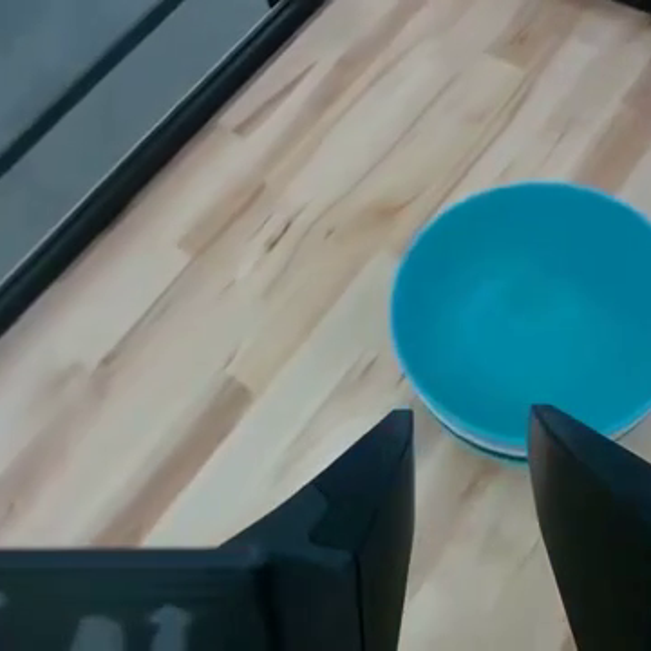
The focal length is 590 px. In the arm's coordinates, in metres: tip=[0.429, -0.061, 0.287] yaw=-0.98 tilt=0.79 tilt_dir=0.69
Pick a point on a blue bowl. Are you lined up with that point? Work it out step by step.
Blue bowl: at (543, 295)
Going straight down, the gripper lands at: (477, 553)
Error right in the picture ≈ 0.045 m
Error up in the picture ≈ 0.136 m
Picture right, in the arm's axes = (cos(yaw), sin(yaw)) = (cos(-0.98), sin(-0.98)) = (0.557, -0.830)
Picture up, in the arm's axes = (-sin(yaw), cos(yaw)) = (0.830, 0.557)
Move = error right * picture right + error up * picture up = 0.045 * (0.557, -0.830) + 0.136 * (0.830, 0.557) = (0.138, 0.038) m
Target = tip + move = (0.429, -0.061) + (0.138, 0.038) = (0.567, -0.023) m
Distance to move = sqrt(0.138^2 + 0.038^2) = 0.143 m
Lined up (within 0.02 m)? 0.143 >= 0.02, so no
